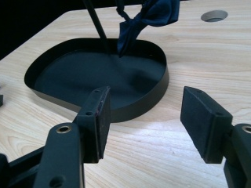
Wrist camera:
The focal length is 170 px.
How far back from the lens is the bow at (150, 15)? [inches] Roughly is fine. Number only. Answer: 8
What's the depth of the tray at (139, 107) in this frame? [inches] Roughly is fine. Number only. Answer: 8
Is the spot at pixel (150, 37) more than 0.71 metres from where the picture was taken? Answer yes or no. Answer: No
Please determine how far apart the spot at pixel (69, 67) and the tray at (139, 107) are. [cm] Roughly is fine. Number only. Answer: 22
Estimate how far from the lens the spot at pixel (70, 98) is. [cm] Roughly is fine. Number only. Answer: 29
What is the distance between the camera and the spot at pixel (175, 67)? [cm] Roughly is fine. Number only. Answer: 27
